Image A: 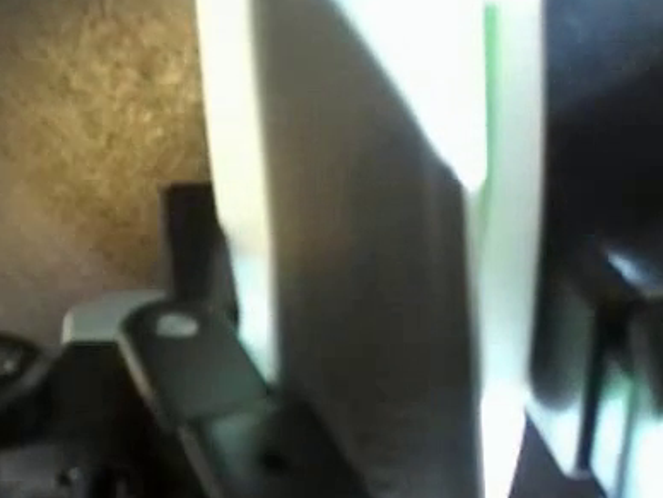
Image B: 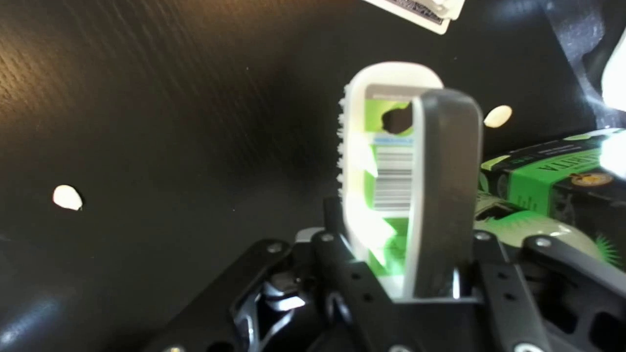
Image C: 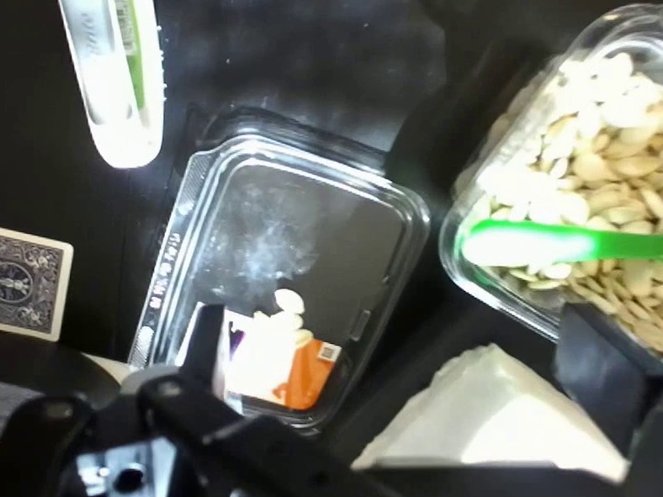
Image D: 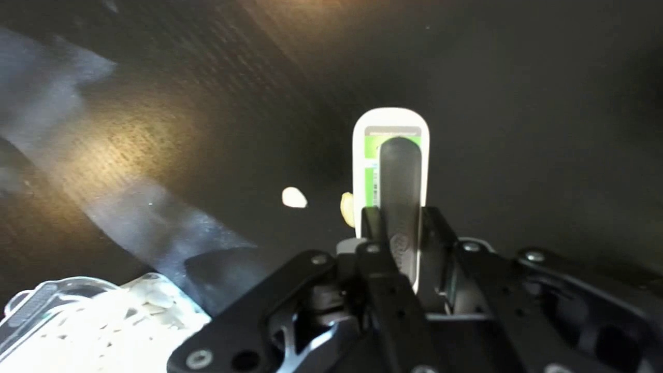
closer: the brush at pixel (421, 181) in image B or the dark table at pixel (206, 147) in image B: the brush
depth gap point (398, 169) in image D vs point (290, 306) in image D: 6.3 cm
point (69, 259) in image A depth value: 21.0 cm
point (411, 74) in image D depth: 21.5 cm
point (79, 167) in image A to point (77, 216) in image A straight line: 0.9 cm
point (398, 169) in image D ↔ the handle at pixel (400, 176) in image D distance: 0.3 cm
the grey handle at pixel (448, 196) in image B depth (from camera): 10.9 cm
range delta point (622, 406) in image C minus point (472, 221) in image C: -15.2 cm
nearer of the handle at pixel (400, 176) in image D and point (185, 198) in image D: the handle at pixel (400, 176) in image D
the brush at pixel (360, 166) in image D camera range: 17.4 cm
